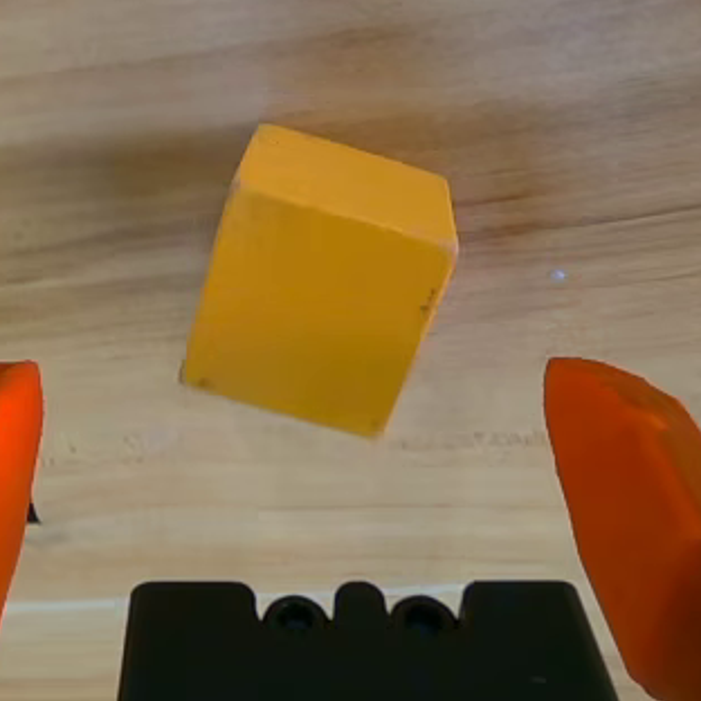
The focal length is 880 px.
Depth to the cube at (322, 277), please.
146 millimetres
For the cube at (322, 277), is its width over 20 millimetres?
yes
